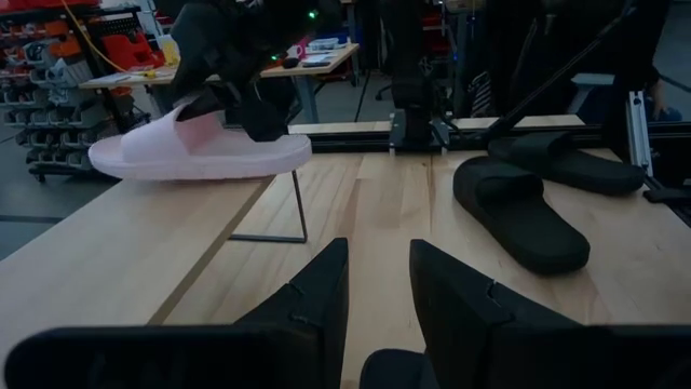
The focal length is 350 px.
How far should the hand move laterally to line up with the shelf board at (130, 249)? Use centimetres. A rough figure will do. Tell me briefly. Answer: 20 centimeters to the left or so.
how much do we shift the wrist sideways to center the fingers on the sole at (194, 168)
Use centimetres. A rough figure will do. Tell me briefly. Answer: Maybe 17 centimeters to the left.
Distance the end effector must still advance to draw even with the sole at (194, 168)? Use centimetres. A rough figure will do. Tell me briefly. Answer: Still 25 centimeters.
